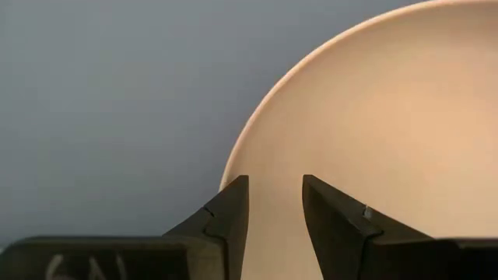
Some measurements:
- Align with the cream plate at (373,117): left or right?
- Right
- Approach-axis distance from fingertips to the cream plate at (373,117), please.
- 0.9 inches
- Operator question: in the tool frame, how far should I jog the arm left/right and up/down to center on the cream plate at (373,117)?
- Right by 2.0 inches, then up by 0.9 inches
